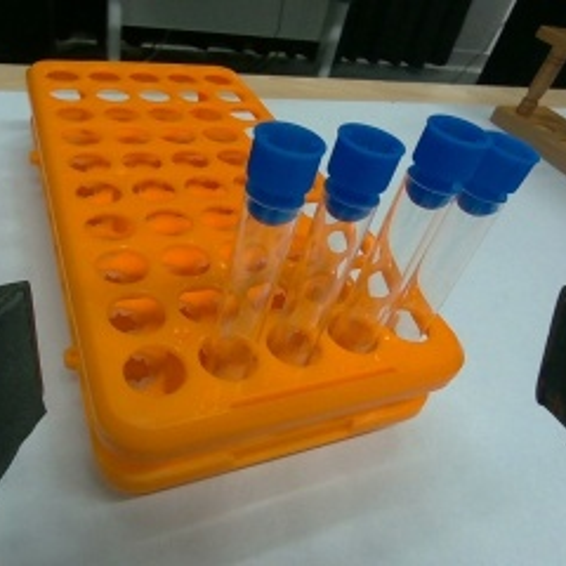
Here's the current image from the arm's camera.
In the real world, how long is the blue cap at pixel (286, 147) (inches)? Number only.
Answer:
0.9
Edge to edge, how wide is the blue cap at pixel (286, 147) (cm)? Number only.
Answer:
1.4
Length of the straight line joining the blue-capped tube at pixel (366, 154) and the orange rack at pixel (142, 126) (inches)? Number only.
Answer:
6.5
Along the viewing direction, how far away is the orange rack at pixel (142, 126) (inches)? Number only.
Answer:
9.9
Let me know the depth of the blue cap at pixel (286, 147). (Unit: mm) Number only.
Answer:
113
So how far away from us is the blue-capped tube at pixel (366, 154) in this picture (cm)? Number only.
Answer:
11.3
